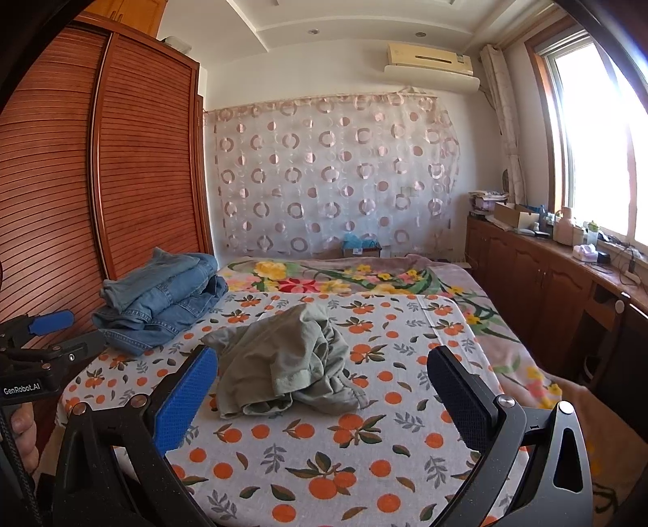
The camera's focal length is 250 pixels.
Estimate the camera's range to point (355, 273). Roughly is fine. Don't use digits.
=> Four feet.
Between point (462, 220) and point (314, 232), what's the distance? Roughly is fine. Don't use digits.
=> Five feet.
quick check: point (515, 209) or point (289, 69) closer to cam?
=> Point (515, 209).
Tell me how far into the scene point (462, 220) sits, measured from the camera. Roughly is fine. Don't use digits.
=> Seven feet.
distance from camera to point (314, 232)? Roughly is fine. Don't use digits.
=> Seven feet.
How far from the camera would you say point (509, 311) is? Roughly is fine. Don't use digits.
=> Four feet.
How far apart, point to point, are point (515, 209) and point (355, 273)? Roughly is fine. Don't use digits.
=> Four feet.
